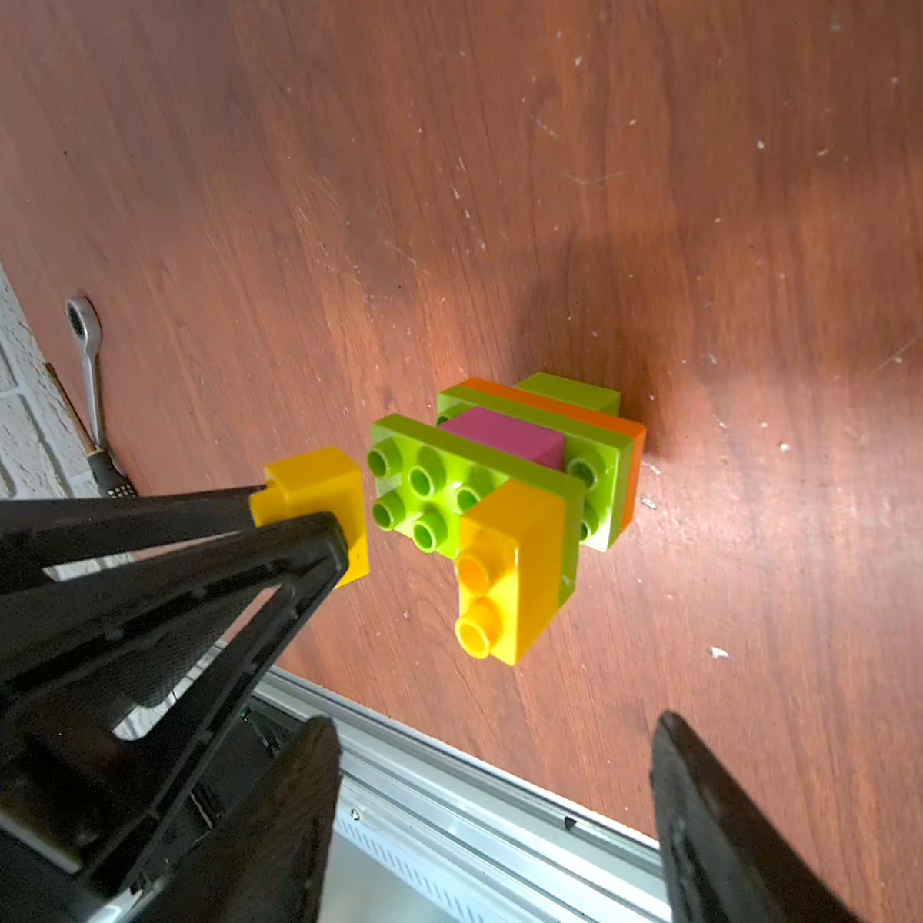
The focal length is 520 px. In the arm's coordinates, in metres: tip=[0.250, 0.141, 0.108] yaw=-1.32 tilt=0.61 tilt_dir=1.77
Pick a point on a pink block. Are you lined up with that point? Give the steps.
Pink block: at (488, 428)
Spot straight below the gripper: (677, 506)
Error right in the image ≈ -0.042 m
Error up in the image ≈ 0.031 m
Image right, in the arm's axes = (cos(yaw), sin(yaw)) = (cos(-1.32), sin(-1.32)) = (0.248, -0.969)
Image up, in the arm's axes = (-sin(yaw), cos(yaw)) = (0.969, 0.248)
Move = error right * image right + error up * image up = -0.042 * (0.248, -0.969) + 0.031 * (0.969, 0.248) = (0.020, 0.048) m
New position = tip + move = (0.250, 0.141) + (0.020, 0.048) = (0.270, 0.189) m
Length of the move = sqrt(0.020^2 + 0.048^2) = 0.052 m
Lined up (within 0.02 m)? 0.052 >= 0.02, so no
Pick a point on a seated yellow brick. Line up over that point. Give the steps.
Seated yellow brick: at (509, 555)
Spot straight below the gripper: (677, 506)
Error right in the image ≈ -0.010 m
Error up in the image ≈ 0.026 m (measured parallel to the ground, though from here the point appears below the landing spot)
Image right, in the arm's axes = (cos(yaw), sin(yaw)) = (cos(-1.32), sin(-1.32)) = (0.248, -0.969)
Image up, in the arm's axes = (-sin(yaw), cos(yaw)) = (0.969, 0.248)
Move = error right * image right + error up * image up = -0.010 * (0.248, -0.969) + 0.026 * (0.969, 0.248) = (0.023, 0.016) m
New position = tip + move = (0.250, 0.141) + (0.023, 0.016) = (0.273, 0.157) m
Length of the move = sqrt(0.023^2 + 0.016^2) = 0.028 m
Lined up before moving (within 0.02 m)? 0.028 >= 0.02, so no
